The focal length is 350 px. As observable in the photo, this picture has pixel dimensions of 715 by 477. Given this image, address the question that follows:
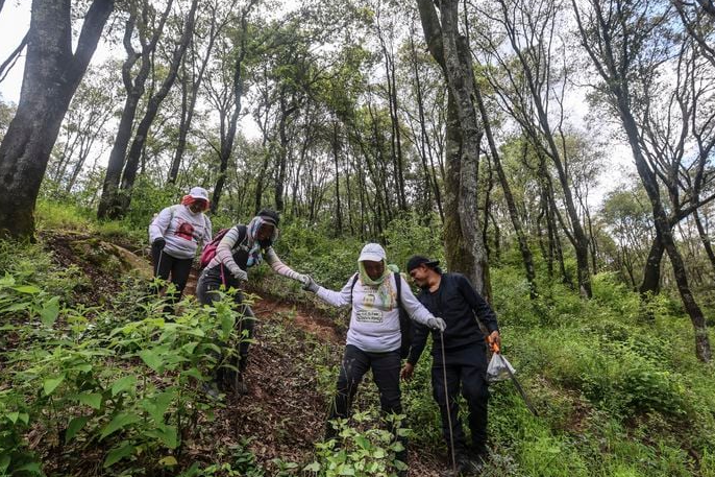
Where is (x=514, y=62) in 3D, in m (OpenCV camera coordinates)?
(7.37, -8.26, 16.34)

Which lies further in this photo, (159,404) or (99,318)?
(99,318)

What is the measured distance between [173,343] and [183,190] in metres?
10.4

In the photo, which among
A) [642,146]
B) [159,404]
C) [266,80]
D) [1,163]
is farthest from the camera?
[266,80]

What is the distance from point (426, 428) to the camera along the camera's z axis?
13.0 feet

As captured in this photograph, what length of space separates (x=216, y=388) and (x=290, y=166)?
25551mm

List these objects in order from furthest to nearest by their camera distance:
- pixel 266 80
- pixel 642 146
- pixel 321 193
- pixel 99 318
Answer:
pixel 321 193 > pixel 266 80 > pixel 642 146 > pixel 99 318

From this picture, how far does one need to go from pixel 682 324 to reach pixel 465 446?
1331 cm

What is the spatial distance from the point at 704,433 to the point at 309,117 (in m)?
21.3

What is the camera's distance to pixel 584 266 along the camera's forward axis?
12975mm

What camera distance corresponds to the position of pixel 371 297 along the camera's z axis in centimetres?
345

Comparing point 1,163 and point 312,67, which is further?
point 312,67

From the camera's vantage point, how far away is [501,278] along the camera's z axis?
13201 mm

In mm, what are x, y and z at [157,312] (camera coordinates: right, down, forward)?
(-1294, 480, 2300)

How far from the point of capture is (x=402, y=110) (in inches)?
844

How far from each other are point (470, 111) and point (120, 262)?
6.57m

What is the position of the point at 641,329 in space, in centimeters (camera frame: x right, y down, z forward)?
(774, 247, 941)

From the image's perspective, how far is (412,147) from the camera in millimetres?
25793

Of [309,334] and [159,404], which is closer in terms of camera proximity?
[159,404]

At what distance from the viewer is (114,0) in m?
6.55

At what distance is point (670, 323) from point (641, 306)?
1641 millimetres

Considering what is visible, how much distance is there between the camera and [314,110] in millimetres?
21121

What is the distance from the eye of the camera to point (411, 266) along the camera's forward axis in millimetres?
3928
